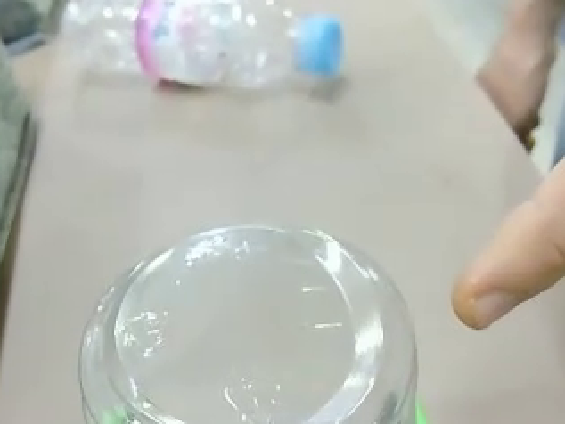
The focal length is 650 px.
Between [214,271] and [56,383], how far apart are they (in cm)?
14.2

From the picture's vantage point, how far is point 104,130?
0.349 metres

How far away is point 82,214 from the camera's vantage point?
11.66 inches

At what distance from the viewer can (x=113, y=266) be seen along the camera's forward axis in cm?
26.9

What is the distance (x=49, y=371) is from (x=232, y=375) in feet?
0.513

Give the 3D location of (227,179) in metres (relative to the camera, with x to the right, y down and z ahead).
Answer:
(-0.026, -0.016, 0.307)

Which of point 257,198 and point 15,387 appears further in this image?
point 257,198

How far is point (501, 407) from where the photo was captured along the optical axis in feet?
0.673

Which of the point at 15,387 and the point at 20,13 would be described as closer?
the point at 15,387

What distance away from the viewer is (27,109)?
357 millimetres

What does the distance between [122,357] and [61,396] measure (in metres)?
0.137

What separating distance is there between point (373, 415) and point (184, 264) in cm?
4.3

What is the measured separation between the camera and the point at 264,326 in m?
0.106

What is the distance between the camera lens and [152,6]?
34.8cm

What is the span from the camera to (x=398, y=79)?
0.363m

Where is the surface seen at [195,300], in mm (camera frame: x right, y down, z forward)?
(-15, 15, 110)

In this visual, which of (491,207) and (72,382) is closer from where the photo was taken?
(72,382)
